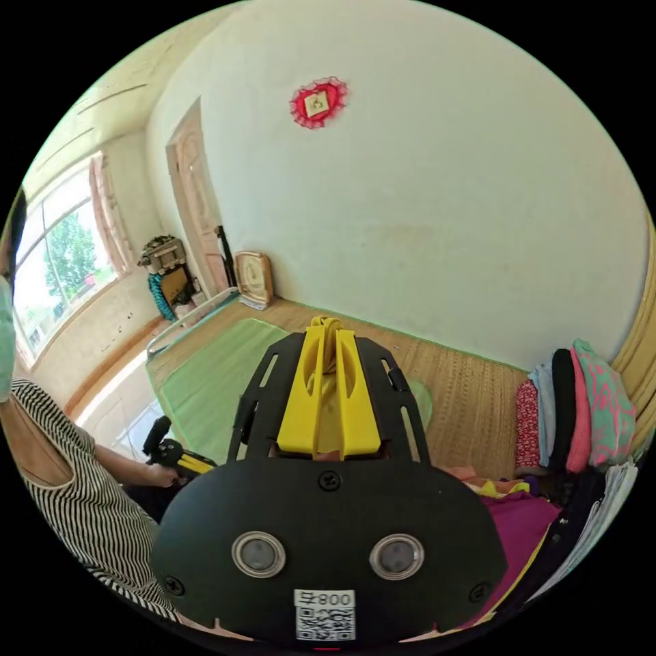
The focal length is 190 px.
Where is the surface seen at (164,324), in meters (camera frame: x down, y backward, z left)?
(-0.163, -2.538, 2.809)

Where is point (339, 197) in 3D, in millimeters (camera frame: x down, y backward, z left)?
(-599, -718, -44)

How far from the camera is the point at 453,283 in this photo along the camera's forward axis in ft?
2.21

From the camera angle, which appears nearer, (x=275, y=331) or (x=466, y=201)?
(x=466, y=201)

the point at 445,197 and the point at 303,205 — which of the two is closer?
the point at 445,197

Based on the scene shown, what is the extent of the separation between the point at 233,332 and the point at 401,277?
103.6 cm

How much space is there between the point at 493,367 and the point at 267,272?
142.6 centimetres

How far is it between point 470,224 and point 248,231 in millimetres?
1311

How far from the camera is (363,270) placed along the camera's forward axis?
2.914 ft

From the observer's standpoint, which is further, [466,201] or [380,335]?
[380,335]

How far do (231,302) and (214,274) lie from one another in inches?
43.88

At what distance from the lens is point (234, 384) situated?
2.738 feet

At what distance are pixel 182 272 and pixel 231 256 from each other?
1496 millimetres

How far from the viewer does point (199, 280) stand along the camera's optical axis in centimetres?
237.1

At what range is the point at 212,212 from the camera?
4.613 ft

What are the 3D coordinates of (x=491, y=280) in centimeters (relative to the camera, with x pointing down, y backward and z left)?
(-20.7, -56.3, -61.9)

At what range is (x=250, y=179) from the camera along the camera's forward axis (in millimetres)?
882

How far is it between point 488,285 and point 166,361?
179.1 cm

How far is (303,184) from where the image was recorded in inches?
29.76

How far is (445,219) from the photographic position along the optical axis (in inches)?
21.47

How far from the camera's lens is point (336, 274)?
992 millimetres

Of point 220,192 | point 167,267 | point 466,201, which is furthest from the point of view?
point 167,267

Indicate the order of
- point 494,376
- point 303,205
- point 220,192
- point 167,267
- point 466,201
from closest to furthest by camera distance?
point 466,201, point 494,376, point 303,205, point 220,192, point 167,267
